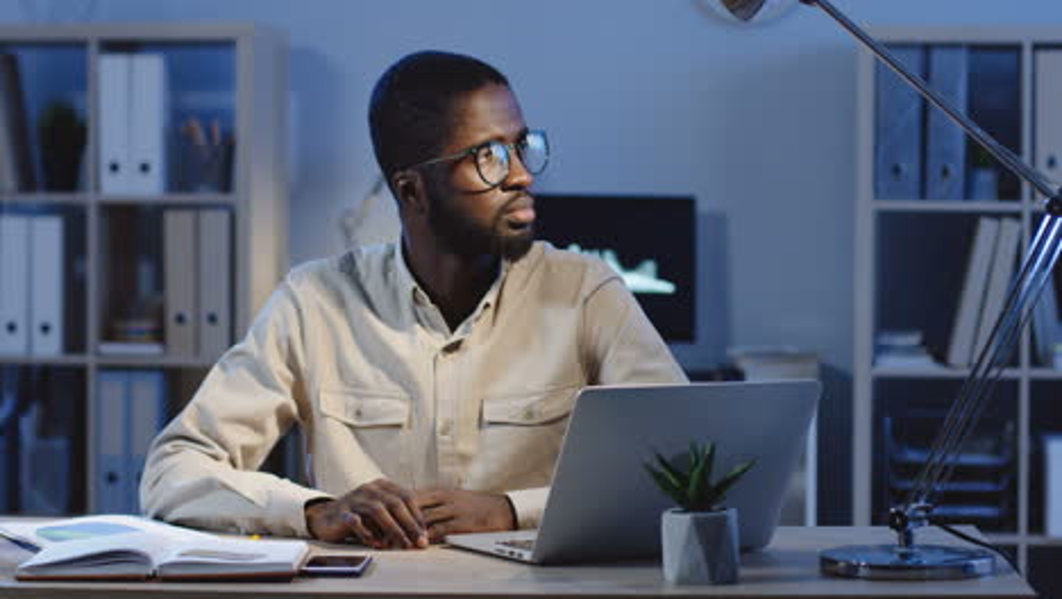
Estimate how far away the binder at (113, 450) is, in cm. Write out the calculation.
Opposite edges: (120, 369), (115, 512)
Physical size ≈ 36.1 cm
Size in pixels = √((120 - 115)² + (512 - 369)²) = 143 px
Focal length ≈ 1680 px
Depth = focal length × physical size / size in pixels = 1680 × 36.1 / 143 = 424.1 cm
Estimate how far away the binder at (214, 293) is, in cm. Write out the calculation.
Opposite edges: (214, 209), (214, 356)
Physical size ≈ 36.8 cm
Size in pixels = 356 - 209 = 147 px
Depth = focal length × physical size / size in pixels = 1680 × 36.8 / 147 = 420.6 cm
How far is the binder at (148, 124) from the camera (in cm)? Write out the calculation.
Opposite edges: (149, 54), (147, 193)
Physical size ≈ 35.0 cm
Size in pixels = √((149 - 147)² + (193 - 54)²) = 139 px
Depth = focal length × physical size / size in pixels = 1680 × 35.0 / 139 = 423.0 cm
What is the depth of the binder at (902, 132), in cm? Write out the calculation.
Opposite edges: (900, 46), (897, 199)
Physical size ≈ 36.8 cm
Size in pixels = √((900 - 897)² + (199 - 46)²) = 153 px
Depth = focal length × physical size / size in pixels = 1680 × 36.8 / 153 = 404.1 cm
